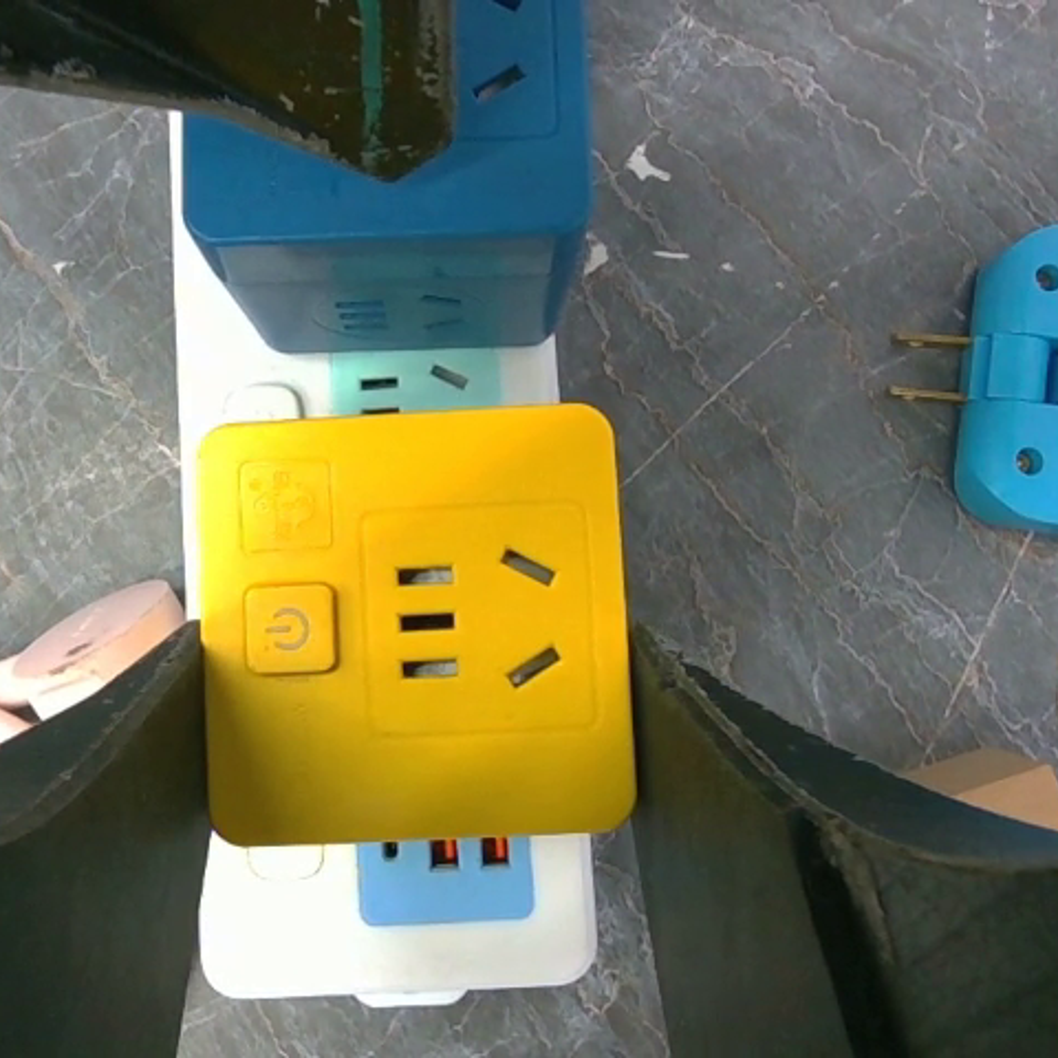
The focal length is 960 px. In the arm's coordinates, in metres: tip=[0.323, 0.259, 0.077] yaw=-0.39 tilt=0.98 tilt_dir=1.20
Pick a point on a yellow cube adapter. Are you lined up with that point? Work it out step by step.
Yellow cube adapter: pixel (408, 534)
Where the gripper would land if lowered straight down: (423, 639)
Gap right in the picture ~ -0.001 m
Gap up in the picture ~ 0.015 m
Picture right, in the arm's axes = (cos(yaw), sin(yaw)) = (cos(-0.39), sin(-0.39)) = (0.925, -0.380)
Picture up, in the arm's axes = (-sin(yaw), cos(yaw)) = (0.380, 0.925)
Move = gap right * picture right + gap up * picture up = -0.001 * (0.925, -0.380) + 0.015 * (0.380, 0.925) = (0.005, 0.014) m
New position = tip + move = (0.323, 0.259) + (0.005, 0.014) = (0.328, 0.273) m
Length of the move = sqrt(0.005**2 + 0.014**2) = 0.015 m
Lined up (within 0.02 m)? 0.015 < 0.02, so yes
